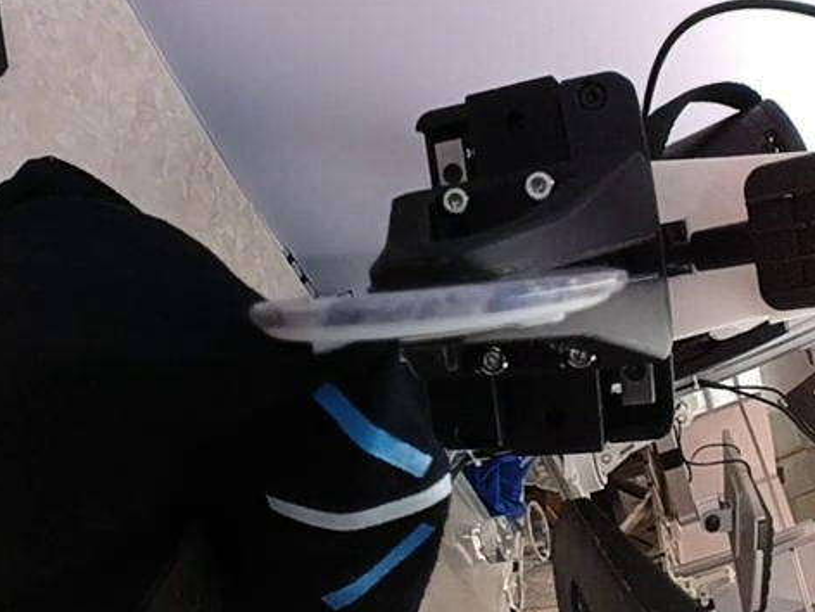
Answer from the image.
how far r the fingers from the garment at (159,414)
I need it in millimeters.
42 mm
